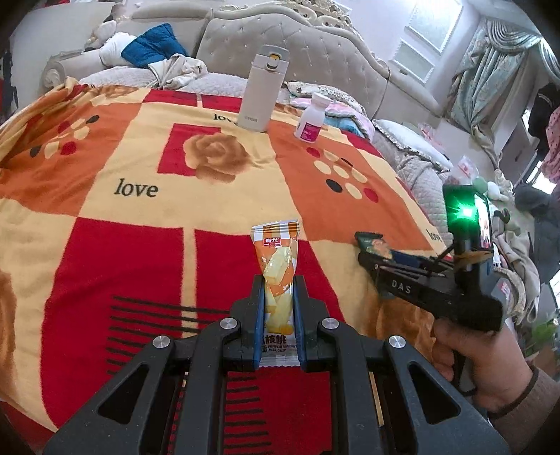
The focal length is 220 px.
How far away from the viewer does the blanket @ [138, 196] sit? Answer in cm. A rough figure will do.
about 20 centimeters

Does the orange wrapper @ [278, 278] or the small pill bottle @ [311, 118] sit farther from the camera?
the small pill bottle

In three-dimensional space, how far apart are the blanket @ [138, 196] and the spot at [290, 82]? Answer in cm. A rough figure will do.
about 146 centimeters

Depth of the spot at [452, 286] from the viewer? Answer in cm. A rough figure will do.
about 13 centimeters

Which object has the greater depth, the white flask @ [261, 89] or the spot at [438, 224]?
the spot at [438, 224]

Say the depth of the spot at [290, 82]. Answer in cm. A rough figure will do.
about 127 centimeters

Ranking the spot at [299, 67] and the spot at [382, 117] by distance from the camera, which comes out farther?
the spot at [382, 117]

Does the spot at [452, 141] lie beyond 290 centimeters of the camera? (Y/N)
N

